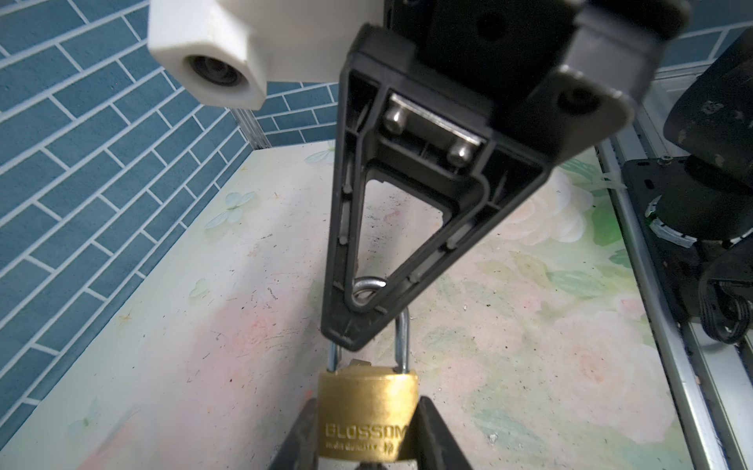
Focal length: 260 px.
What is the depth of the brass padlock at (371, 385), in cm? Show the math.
Actual span ≈ 3.4 cm
Edge pixels: (318, 385), (417, 385)
Span in pixels = 417 - 318 = 99 px
Distance from the camera = focal length · actual span / span in pixels = 260 · 3.4 / 99 = 8.9 cm
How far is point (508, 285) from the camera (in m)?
0.285
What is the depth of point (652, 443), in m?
0.188
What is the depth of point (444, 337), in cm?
27.1
